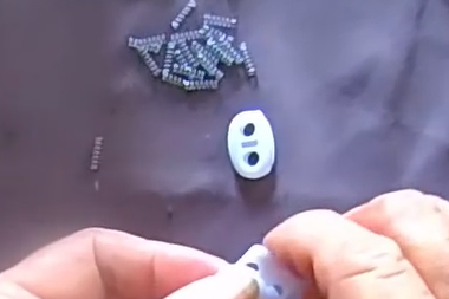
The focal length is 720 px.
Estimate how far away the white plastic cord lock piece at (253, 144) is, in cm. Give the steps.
Edges: (250, 110), (250, 180)
True size: about 2.4 cm
Apparent size = 180 - 110 = 70 px
Distance = focal length * true size / apparent size = 720 * 2.4 / 70 = 24.7 cm
